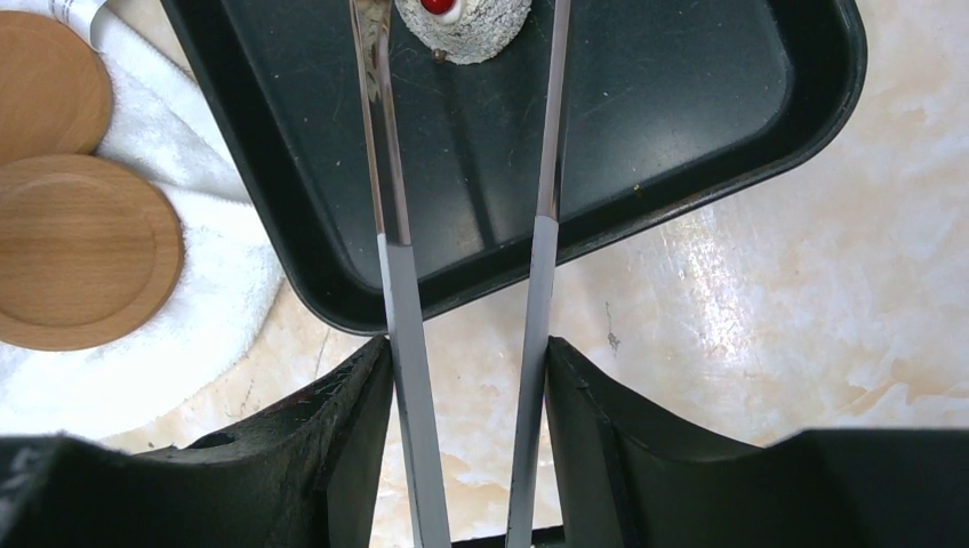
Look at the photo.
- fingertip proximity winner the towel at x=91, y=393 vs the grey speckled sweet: the grey speckled sweet
